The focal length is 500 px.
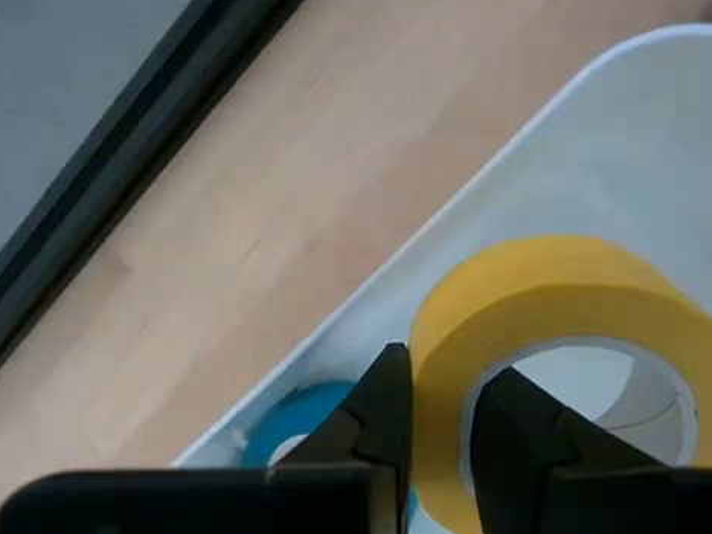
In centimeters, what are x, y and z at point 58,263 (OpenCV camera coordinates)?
(-11.8, -0.1, 20.3)

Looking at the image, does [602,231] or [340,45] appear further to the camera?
[340,45]

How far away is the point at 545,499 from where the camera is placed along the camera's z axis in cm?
5.9

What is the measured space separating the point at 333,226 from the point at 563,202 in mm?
79

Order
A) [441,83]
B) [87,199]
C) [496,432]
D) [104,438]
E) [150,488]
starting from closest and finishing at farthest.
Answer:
[150,488]
[496,432]
[441,83]
[87,199]
[104,438]

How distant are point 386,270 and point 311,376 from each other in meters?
0.046

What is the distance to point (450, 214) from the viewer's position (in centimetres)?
15.9

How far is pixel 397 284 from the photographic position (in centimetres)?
17.0

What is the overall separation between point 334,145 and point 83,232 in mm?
104

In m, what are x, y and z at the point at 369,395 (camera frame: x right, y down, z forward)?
(0.002, 0.021, 0.079)

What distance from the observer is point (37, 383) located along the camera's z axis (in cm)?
22.6

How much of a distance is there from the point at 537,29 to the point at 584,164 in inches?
1.81

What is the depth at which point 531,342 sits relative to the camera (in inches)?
3.26

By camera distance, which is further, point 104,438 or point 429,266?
point 104,438

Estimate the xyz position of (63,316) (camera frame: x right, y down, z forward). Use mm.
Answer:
(-125, 21, 217)

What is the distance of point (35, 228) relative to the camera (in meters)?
0.196

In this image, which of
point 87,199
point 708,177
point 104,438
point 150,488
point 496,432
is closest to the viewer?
point 150,488

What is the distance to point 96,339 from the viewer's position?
21.4cm

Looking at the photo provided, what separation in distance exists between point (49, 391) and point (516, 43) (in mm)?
236

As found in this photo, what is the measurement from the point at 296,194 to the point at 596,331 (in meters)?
0.124

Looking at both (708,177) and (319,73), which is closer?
(708,177)

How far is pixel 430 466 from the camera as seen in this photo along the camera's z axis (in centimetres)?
8.9

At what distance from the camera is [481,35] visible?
0.158m
